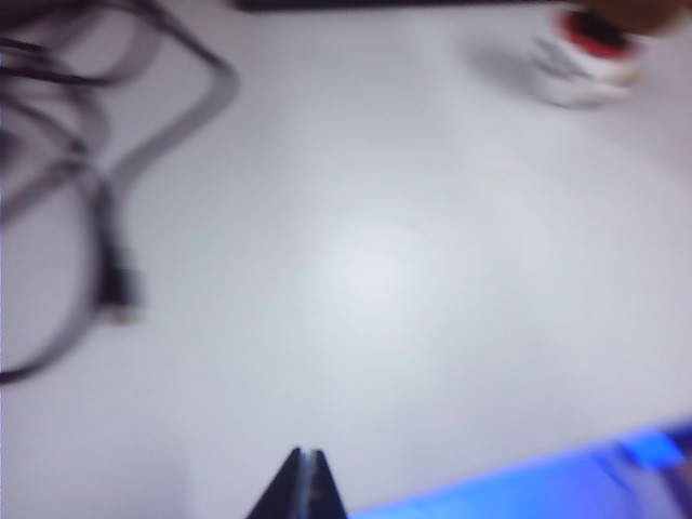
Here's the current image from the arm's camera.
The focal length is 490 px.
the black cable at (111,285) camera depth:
0.196 metres.
